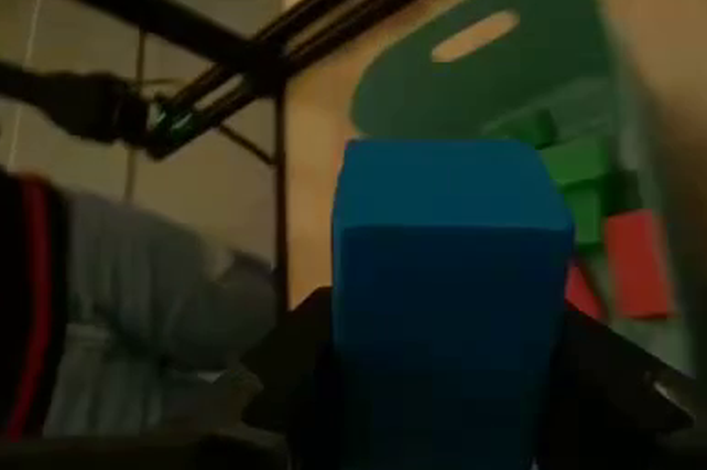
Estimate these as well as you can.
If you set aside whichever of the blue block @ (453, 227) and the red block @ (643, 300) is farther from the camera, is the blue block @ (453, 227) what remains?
yes

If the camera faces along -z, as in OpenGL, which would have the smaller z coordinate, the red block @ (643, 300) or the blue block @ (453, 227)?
the red block

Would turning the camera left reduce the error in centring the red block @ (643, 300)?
no

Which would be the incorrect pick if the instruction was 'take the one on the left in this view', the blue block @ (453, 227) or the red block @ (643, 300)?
the red block

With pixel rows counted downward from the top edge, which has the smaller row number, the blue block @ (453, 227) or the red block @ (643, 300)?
the blue block

